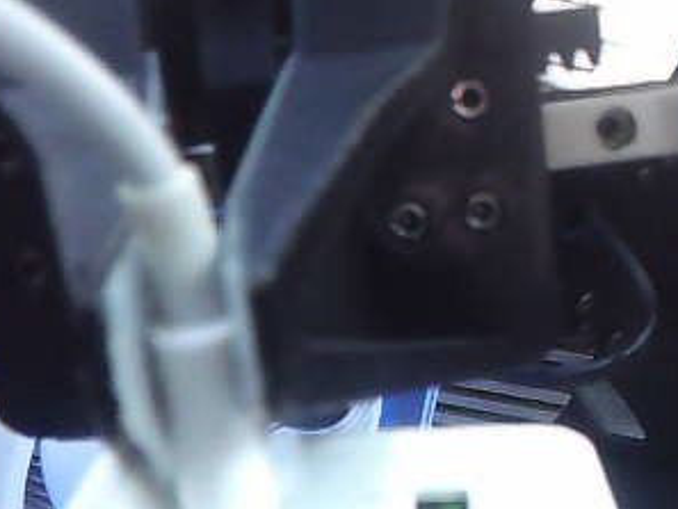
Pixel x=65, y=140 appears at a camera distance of 11.4 cm.
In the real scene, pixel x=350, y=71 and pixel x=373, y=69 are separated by 0.3 cm, point to point.
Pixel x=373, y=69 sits 12.8 cm from the camera.
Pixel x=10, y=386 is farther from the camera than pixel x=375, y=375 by 2.2 cm.
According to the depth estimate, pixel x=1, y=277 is 14.5 cm from the camera.
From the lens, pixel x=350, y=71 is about 12.9 cm away.
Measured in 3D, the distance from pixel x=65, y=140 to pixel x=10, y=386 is 4.9 cm.
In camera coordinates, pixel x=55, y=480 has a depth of 56.7 cm.
